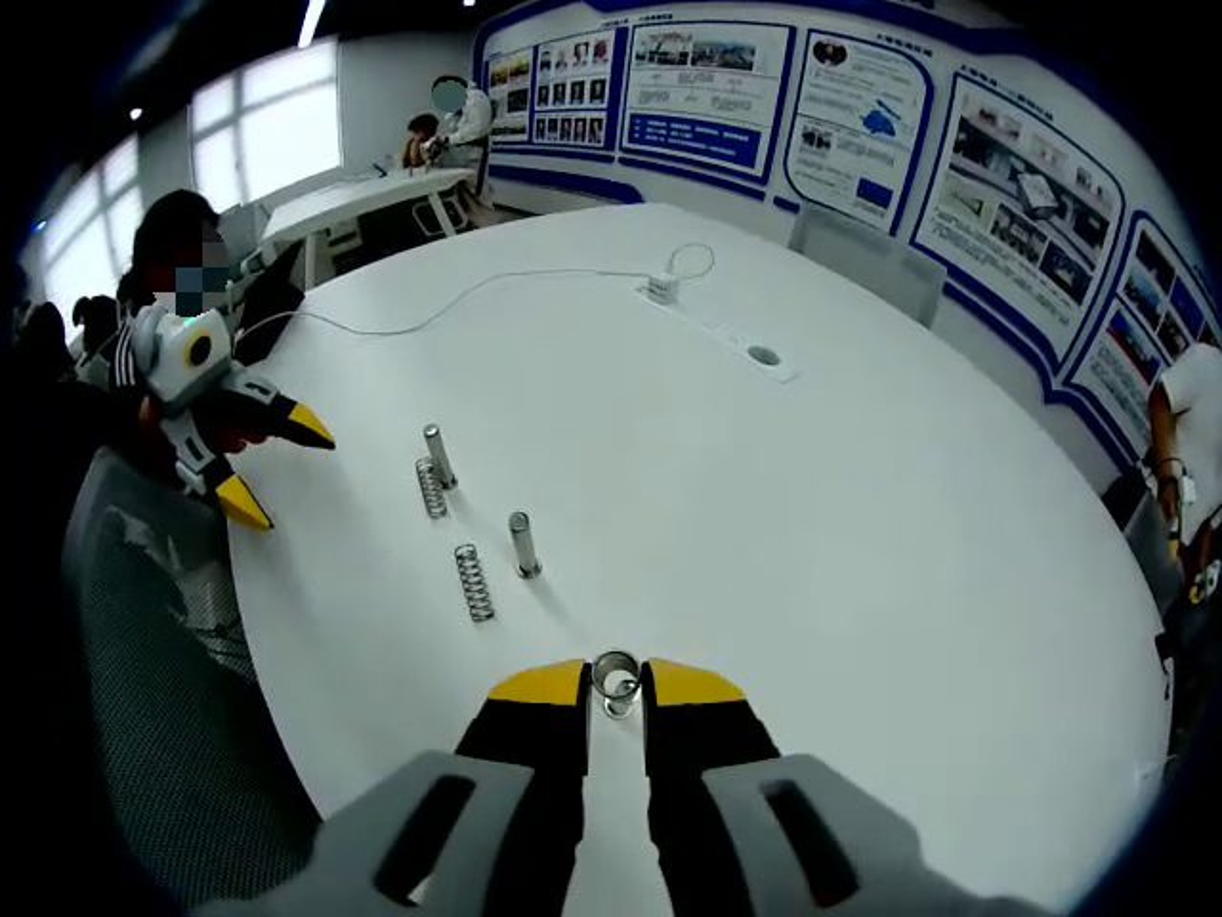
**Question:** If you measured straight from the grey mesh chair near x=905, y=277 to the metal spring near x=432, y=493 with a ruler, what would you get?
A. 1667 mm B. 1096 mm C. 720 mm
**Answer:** B

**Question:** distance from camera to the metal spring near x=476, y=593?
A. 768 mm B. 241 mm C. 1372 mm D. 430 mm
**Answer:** B

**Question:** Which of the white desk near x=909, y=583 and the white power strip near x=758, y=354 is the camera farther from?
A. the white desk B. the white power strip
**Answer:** B

